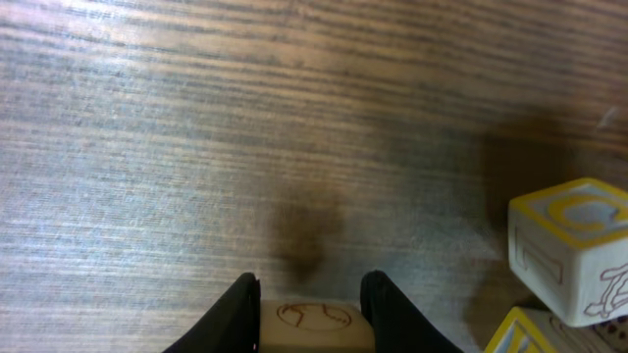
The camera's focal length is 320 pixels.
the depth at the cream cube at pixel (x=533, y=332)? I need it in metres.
around 0.119 metres
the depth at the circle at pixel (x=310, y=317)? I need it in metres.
around 0.081 metres
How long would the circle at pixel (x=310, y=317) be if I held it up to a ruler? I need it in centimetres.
around 1.9 centimetres
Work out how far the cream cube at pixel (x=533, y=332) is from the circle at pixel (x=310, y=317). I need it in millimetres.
around 95 millimetres
